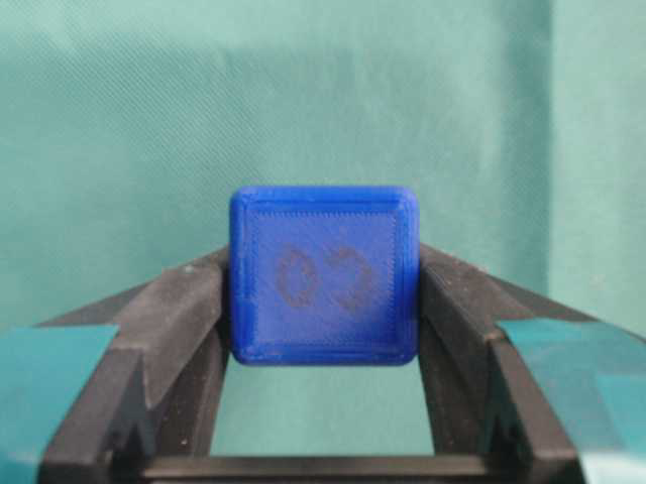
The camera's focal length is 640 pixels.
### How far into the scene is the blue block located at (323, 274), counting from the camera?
Depth: 13.2cm.

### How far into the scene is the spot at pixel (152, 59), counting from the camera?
Depth: 20.5cm.

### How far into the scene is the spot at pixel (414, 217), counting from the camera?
Depth: 13.3cm.

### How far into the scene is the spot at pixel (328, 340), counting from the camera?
Depth: 13.2cm.

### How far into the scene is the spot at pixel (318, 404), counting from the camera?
Depth: 21.0cm.

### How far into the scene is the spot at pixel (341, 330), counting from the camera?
Depth: 13.2cm.

